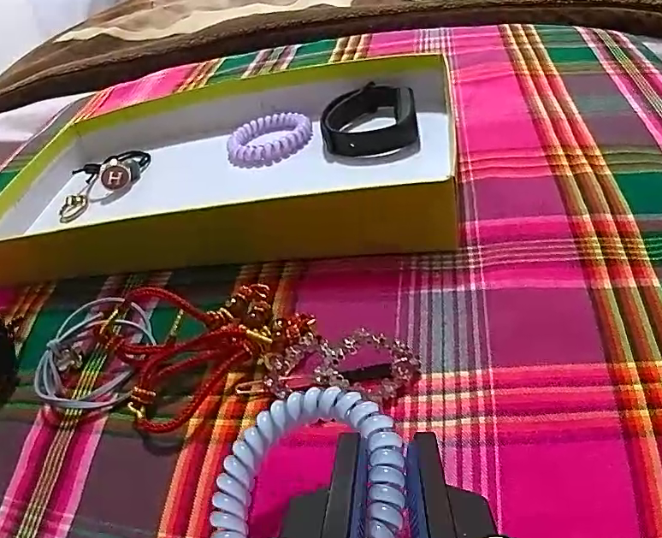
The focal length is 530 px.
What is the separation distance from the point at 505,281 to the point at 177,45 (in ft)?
1.949

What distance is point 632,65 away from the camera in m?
0.314

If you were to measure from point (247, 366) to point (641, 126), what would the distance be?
245mm

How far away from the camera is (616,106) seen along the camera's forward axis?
27.5 centimetres

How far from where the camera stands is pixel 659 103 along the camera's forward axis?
271 millimetres

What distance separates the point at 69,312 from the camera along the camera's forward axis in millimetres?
236

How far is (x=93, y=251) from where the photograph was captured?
0.236m

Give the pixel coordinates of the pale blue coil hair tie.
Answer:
(300,471)

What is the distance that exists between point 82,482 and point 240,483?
78 mm

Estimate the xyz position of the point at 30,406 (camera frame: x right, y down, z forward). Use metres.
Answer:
(-0.131, 0.055, 0.195)

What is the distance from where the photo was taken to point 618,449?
0.130m

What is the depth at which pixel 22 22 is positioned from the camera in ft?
5.299

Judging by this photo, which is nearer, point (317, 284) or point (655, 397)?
point (655, 397)

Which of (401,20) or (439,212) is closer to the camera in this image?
(439,212)

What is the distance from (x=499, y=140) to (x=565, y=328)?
0.435 ft

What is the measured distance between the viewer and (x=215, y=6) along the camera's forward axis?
94.9cm

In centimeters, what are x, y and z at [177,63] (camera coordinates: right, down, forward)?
(-20.2, -26.8, 63.0)

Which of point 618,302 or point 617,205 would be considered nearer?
point 618,302
